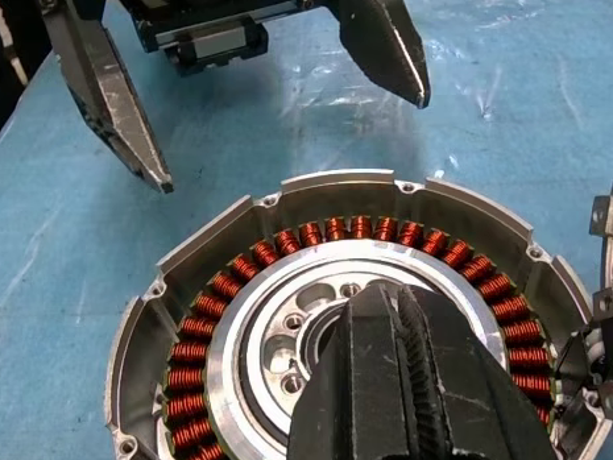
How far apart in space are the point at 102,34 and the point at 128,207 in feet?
0.210

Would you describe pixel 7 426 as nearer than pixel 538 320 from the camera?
No

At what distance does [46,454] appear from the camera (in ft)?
0.434

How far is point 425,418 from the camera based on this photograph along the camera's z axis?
2.46 inches

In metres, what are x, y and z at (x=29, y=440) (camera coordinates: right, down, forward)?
(-0.072, 0.055, 0.135)

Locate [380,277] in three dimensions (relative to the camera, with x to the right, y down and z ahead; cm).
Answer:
(1.7, 1.1, 11.7)

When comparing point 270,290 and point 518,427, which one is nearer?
point 518,427

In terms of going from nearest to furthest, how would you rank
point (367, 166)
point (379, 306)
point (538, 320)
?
point (379, 306)
point (538, 320)
point (367, 166)

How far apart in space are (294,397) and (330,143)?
123mm

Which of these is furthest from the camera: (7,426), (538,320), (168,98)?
(168,98)

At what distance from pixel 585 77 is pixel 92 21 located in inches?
7.64

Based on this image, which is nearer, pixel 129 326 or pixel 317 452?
pixel 317 452

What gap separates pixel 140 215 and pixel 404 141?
10.1 cm

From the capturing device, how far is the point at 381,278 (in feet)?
0.383

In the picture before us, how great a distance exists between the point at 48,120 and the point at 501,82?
201 millimetres

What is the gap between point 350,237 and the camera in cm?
13.0

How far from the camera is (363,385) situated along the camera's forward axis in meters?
0.065

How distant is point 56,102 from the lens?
0.250 m

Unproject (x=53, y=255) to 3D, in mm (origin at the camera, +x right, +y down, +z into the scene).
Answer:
(-86, 9, 182)

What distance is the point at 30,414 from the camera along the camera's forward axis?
5.53 inches

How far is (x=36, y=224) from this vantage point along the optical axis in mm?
193

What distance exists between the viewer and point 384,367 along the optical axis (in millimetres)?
68

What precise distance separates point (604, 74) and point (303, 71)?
0.132 meters
